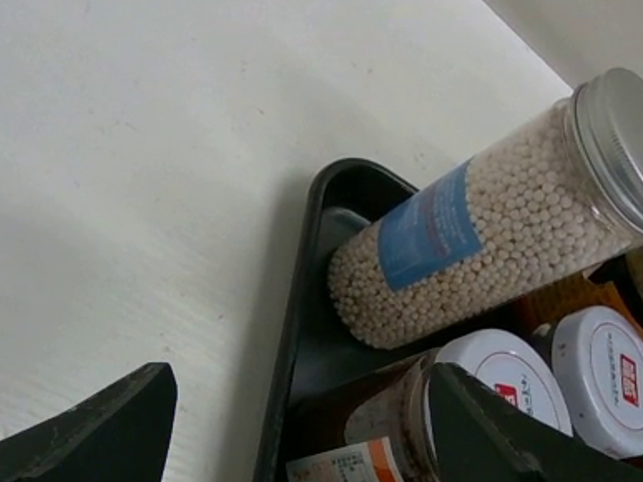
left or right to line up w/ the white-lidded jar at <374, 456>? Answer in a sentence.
Relative to the end effector, the white-lidded jar at <374, 456> falls on the right.
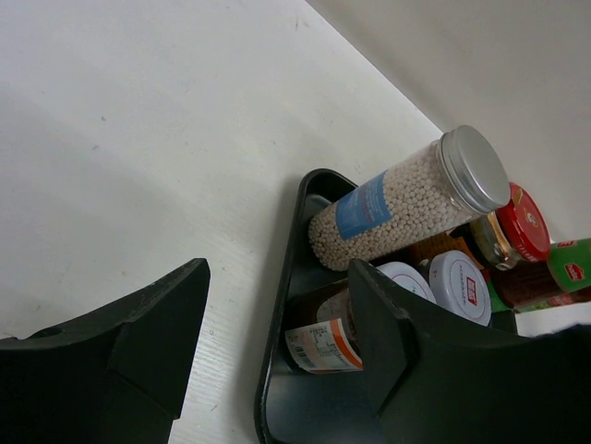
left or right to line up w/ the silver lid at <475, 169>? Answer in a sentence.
Relative to the end effector, the silver lid at <475, 169> falls on the right.
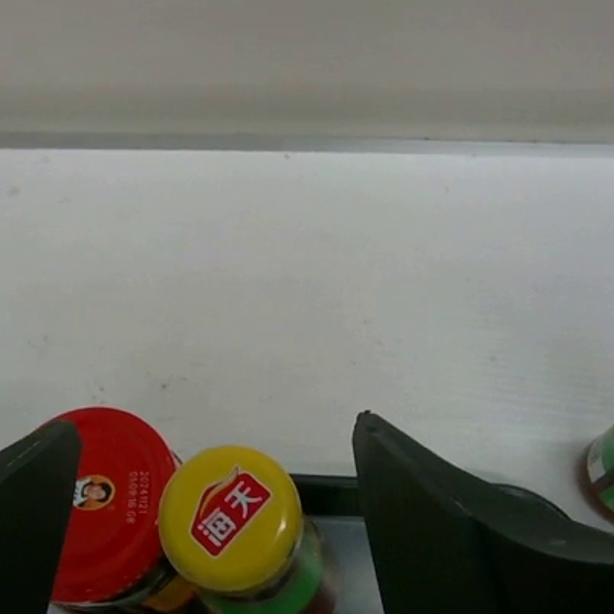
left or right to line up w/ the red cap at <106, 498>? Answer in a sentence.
Relative to the end effector, the red cap at <106, 498> falls on the left.
